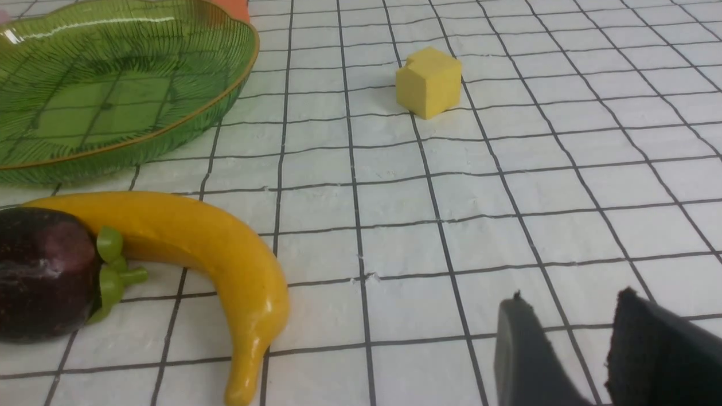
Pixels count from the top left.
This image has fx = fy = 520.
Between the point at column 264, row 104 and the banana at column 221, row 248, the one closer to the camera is the banana at column 221, row 248.
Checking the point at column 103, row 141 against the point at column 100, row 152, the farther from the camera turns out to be the point at column 103, row 141.
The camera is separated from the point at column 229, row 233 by 256 mm.
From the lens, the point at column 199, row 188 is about 341 mm away.
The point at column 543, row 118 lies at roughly 383 mm from the camera.
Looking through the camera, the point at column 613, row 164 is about 340 mm away.
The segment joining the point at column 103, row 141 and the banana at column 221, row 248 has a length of 194 mm.
